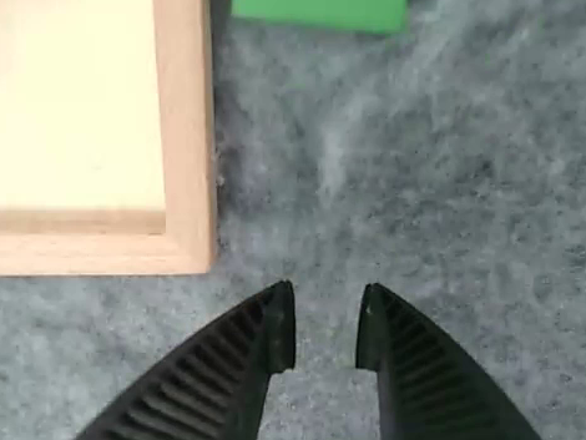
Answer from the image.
Operator: what is distance of the spot at (x=344, y=30) to the camera
Robot: It's about 119 millimetres away.
Operator: Answer this for the image: the spot at (x=107, y=419) closer to the camera than the spot at (x=579, y=201)? Write 1 for yes and 0 for no.
Robot: 1
Operator: Tell me the distance between the camera and the spot at (x=38, y=41).
Robot: Its depth is about 125 millimetres.
